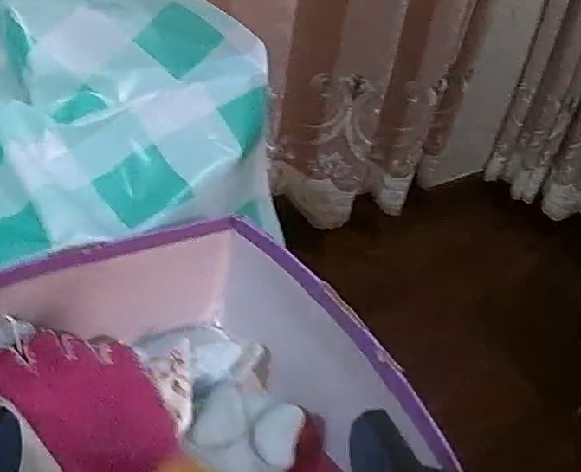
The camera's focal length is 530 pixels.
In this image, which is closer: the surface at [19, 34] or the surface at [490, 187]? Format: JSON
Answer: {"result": "surface at [19, 34]"}
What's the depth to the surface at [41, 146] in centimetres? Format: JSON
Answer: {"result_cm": 36.2}
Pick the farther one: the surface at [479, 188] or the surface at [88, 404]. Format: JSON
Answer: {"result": "surface at [479, 188]"}
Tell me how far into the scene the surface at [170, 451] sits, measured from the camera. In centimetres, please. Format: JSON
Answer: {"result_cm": 28.0}
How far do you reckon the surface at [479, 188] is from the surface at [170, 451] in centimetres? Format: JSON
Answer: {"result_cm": 162.9}
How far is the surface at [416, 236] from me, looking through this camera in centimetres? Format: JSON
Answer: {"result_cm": 143.9}
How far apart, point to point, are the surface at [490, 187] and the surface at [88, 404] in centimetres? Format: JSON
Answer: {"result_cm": 168.3}
